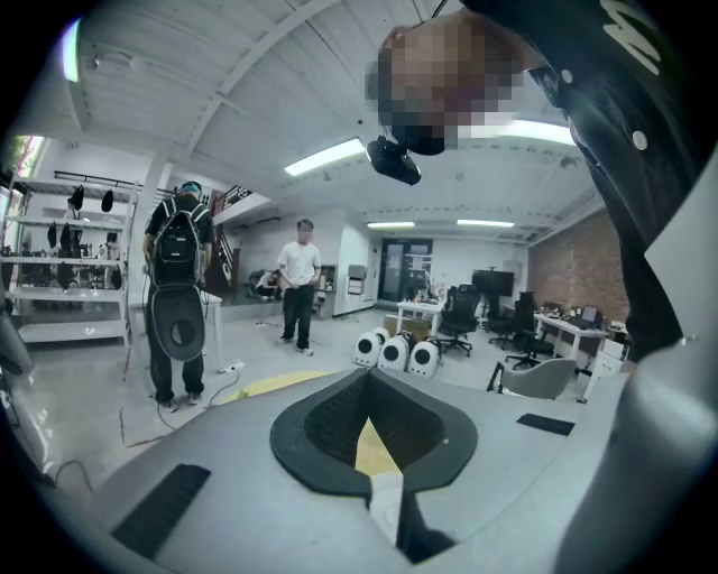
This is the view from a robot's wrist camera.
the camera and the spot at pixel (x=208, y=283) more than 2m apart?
Yep.

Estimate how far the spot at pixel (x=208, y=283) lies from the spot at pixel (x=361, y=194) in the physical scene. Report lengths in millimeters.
4805

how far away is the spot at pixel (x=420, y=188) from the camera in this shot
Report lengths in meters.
2.882

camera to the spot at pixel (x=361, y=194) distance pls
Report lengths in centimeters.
338.5

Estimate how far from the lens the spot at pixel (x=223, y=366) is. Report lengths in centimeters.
135.4

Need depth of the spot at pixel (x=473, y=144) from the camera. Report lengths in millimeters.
1507

